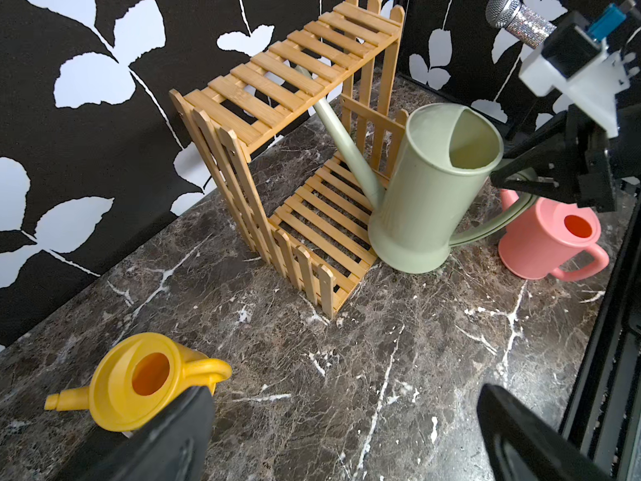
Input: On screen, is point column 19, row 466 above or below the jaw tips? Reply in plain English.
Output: Point column 19, row 466 appears below the jaw tips in the camera image.
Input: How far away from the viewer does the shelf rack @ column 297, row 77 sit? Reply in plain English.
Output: In this image, the depth of the shelf rack @ column 297, row 77 is roughly 31.4 cm.
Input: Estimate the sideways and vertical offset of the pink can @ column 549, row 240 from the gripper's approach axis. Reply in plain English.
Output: The in-plane displacement from the gripper axis to the pink can @ column 549, row 240 amounts to 31.1 cm right and 10.1 cm down.
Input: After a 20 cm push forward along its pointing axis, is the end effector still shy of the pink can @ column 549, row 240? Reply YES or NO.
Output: YES
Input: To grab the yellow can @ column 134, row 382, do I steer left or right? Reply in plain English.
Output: The yellow can @ column 134, row 382 is positioned to the gripper's left.
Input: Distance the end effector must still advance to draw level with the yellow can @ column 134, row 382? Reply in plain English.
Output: Along the tool axis, the yellow can @ column 134, row 382 sits beyond the tool tip by 14.6 cm.
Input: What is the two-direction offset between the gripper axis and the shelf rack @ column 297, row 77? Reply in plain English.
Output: The sideways and vertical offset from the gripper's axis to the shelf rack @ column 297, row 77 is 5.2 cm left and 10.0 cm up.
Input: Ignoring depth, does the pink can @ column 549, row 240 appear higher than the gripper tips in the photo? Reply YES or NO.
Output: YES.
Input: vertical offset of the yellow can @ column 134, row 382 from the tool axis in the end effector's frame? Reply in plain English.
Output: In gripper coordinates, the vertical correction needed to align with the yellow can @ column 134, row 382 is 18.3 cm down.
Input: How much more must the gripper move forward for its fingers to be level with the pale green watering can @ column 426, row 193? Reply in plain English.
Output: Only counting the approach direction, the pale green watering can @ column 426, row 193 is forward of the fingertip plane by 25.6 cm.
